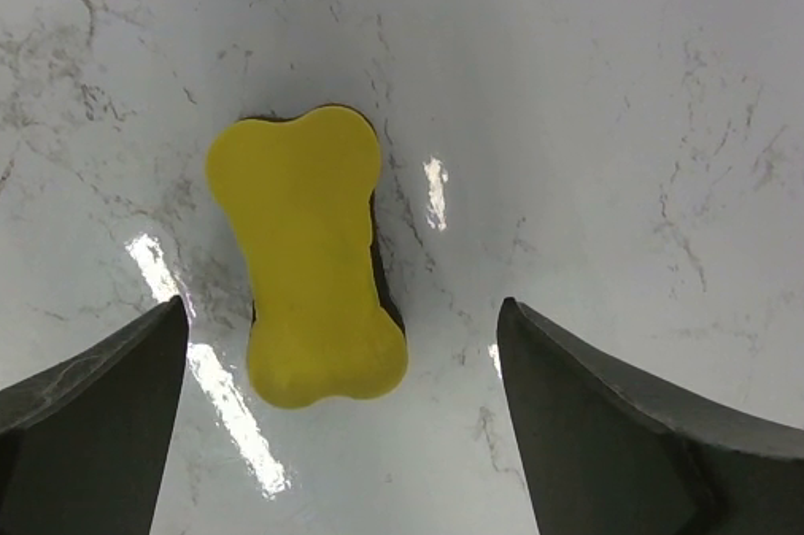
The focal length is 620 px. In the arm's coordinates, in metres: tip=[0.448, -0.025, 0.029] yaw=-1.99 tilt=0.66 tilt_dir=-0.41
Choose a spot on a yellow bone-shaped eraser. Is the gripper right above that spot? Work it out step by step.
Yellow bone-shaped eraser: at (305, 253)
Where the gripper would land: (340, 316)
Gap right in the picture ≈ -0.007 m
Gap up in the picture ≈ 0.016 m
Picture right, in the arm's axes = (cos(yaw), sin(yaw)) = (cos(-1.99), sin(-1.99)) = (-0.407, -0.913)
Picture up, in the arm's axes = (-sin(yaw), cos(yaw)) = (0.913, -0.407)
Move = gap right * picture right + gap up * picture up = -0.007 * (-0.407, -0.913) + 0.016 * (0.913, -0.407) = (0.017, 0.000) m
Target = tip + move = (0.448, -0.025) + (0.017, 0.000) = (0.465, -0.025) m
Distance to move = sqrt(0.017^2 + 0.000^2) = 0.017 m
Lined up (within 0.02 m)? 0.017 < 0.02, so yes
